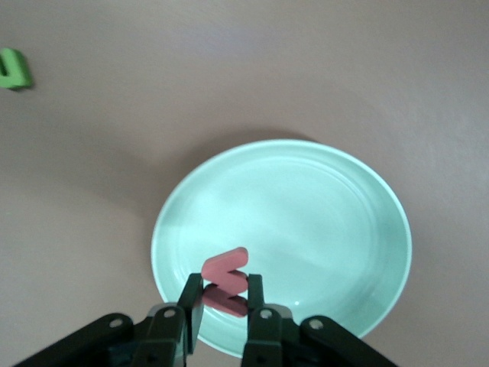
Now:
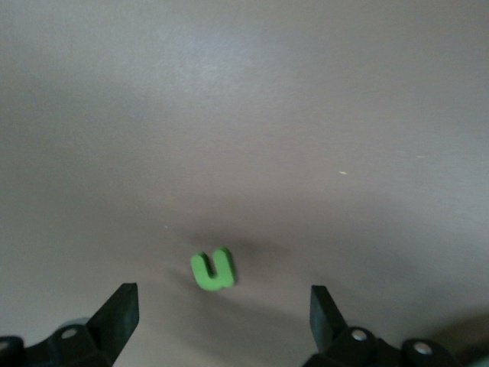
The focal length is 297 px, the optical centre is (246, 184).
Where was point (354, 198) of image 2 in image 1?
[131, 16]
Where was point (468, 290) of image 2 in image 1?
[223, 111]
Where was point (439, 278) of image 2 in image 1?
[201, 98]
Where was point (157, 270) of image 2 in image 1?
out of view
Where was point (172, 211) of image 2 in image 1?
out of view
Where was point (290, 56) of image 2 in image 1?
out of view
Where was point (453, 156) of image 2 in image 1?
out of view
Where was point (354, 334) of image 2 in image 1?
on the gripper
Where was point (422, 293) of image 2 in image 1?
[188, 110]
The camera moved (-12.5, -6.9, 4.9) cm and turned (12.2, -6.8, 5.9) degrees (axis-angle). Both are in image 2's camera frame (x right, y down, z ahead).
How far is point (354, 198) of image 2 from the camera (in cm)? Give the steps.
In image 1: (131, 16)
Lens distortion: small
With the camera's turn undone = (131, 16) rotated by (-12.2, 6.8, -5.9) degrees = (166, 105)
Parallax in x = 166 − 354 = -188 px
Pixels from centre = 166 − 246 = -80 px
Depth = (focal length × move right − pixels from centre × move ahead) / parallax = (297 × (-12.5) − (-80) × 4.9) / (-188) = (-3712.5 − (-392)) / (-188) = -3320.5 / (-188) = 17.7 cm
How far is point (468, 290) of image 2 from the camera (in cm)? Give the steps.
In image 1: (223, 111)
Lens distortion: small
With the camera's turn undone = (223, 111) rotated by (-12.2, 6.8, -5.9) degrees = (255, 177)
Parallax in x = 255 − 468 = -213 px
Pixels from centre = 255 − 246 = 9 px
Depth = (focal length × move right − pixels from centre × move ahead) / parallax = (297 × (-12.5) − 9 × 4.9) / (-213) = (-3712.5 − 44.1) / (-213) = -3756.6 / (-213) = 17.6 cm
